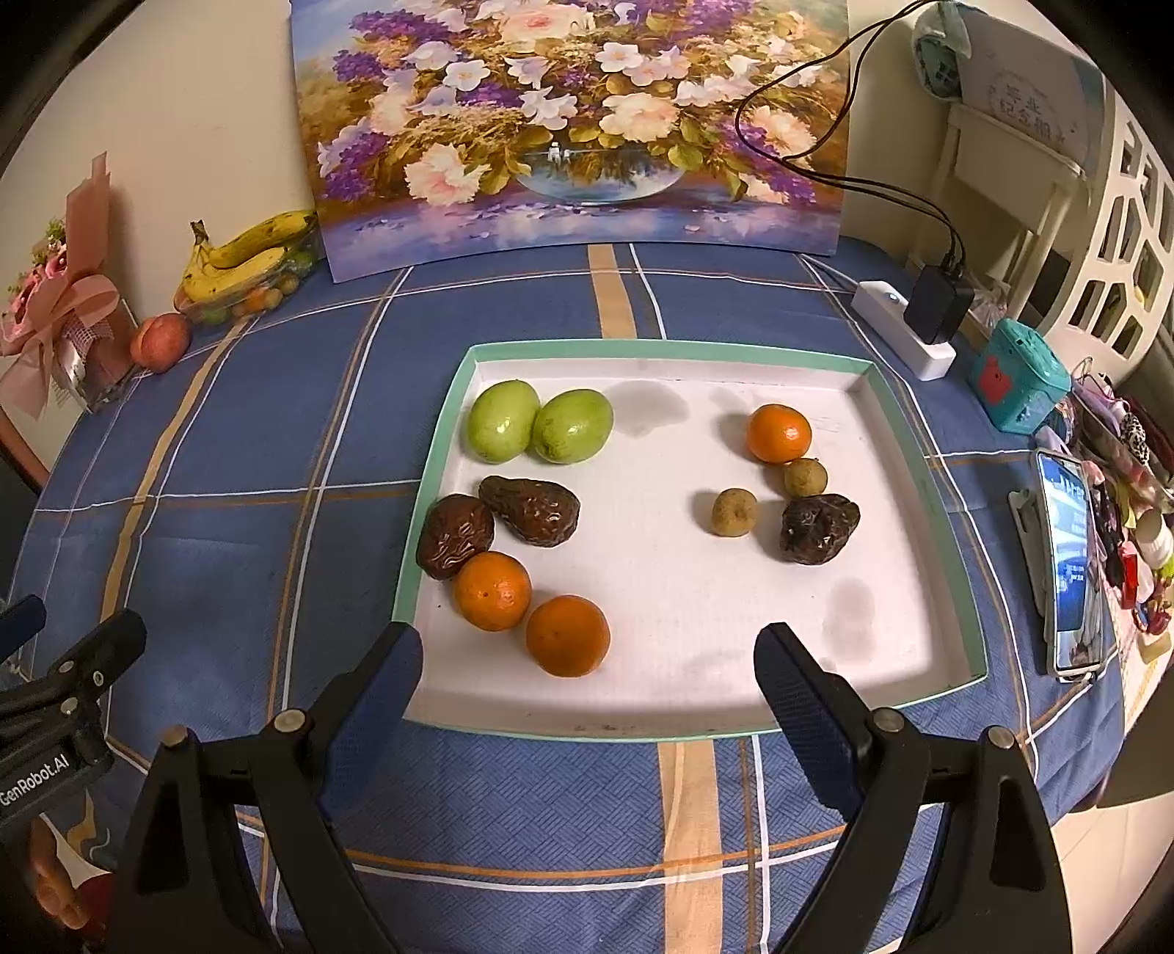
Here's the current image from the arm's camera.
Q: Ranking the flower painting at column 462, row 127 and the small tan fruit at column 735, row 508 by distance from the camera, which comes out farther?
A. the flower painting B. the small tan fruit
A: A. the flower painting
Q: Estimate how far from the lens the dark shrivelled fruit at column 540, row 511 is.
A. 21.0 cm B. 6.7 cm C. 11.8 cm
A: A. 21.0 cm
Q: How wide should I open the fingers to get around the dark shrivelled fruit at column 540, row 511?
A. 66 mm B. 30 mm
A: B. 30 mm
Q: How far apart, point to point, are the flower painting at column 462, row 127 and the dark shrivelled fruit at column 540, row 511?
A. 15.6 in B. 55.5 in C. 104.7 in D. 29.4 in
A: A. 15.6 in
